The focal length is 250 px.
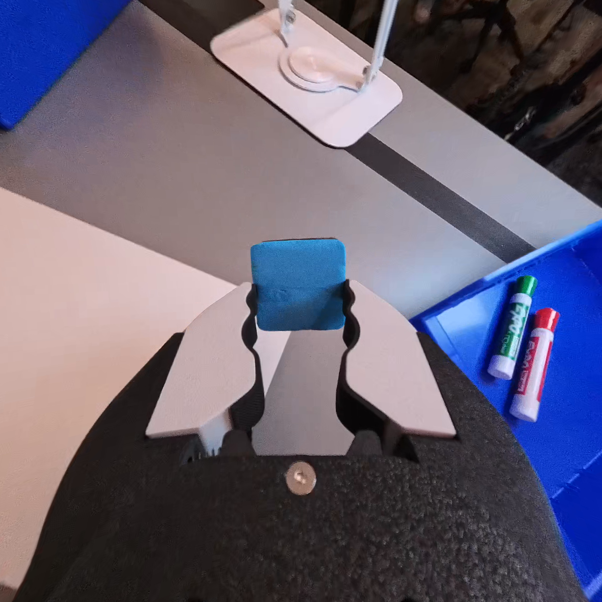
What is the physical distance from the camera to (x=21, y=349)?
0.629 ft

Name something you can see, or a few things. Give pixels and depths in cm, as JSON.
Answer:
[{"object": "blue plastic bin", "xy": [553, 440], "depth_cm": 23.8}, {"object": "square blue foam eraser", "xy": [297, 285], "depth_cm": 13.5}]

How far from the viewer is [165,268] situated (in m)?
0.229

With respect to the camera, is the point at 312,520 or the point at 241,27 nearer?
the point at 312,520

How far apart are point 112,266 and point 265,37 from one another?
36.4 centimetres

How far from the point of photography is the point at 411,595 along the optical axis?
3.7 centimetres

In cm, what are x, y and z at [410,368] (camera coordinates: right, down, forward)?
(3.4, 2.1, 7.8)

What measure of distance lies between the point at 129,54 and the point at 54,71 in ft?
0.274

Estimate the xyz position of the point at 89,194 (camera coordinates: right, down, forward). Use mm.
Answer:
(-199, -101, 238)

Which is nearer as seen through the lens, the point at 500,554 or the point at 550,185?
the point at 500,554

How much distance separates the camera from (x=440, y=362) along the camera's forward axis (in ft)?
0.262

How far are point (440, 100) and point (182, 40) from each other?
360 millimetres

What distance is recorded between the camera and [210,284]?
231 mm

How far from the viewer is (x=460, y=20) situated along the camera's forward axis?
5.933ft

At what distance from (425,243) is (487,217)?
10.2 cm

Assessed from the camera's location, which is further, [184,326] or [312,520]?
[184,326]

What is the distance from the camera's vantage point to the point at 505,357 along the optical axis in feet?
0.778

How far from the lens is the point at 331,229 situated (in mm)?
271
